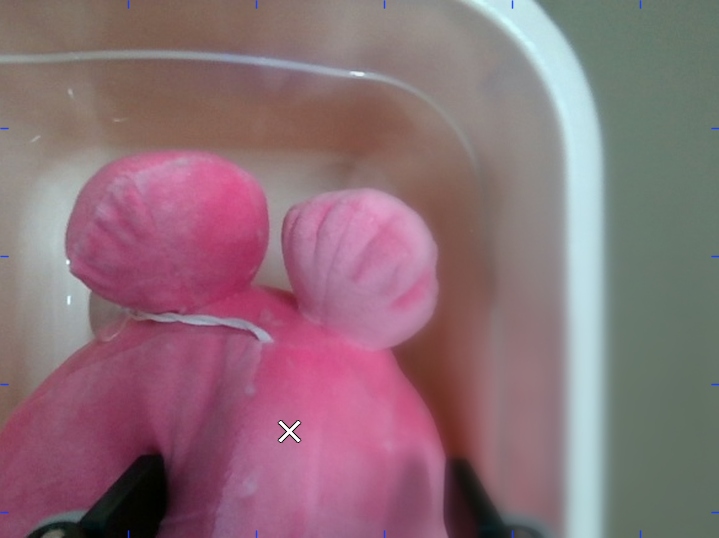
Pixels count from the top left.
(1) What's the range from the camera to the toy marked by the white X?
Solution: ~142 mm.
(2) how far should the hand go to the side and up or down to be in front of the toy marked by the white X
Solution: Left 5 mm / up 22 mm.
